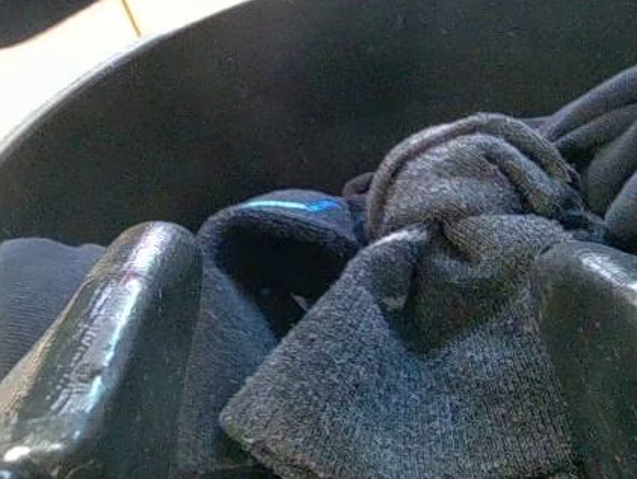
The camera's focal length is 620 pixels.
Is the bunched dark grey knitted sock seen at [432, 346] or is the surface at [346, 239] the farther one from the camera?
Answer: the surface at [346, 239]
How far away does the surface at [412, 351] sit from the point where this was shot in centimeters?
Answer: 11.3 cm
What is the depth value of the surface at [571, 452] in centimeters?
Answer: 9.1 cm
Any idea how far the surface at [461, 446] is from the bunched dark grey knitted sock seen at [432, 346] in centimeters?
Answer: 2.0 cm
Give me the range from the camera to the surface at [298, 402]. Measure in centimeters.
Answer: 10.0 cm
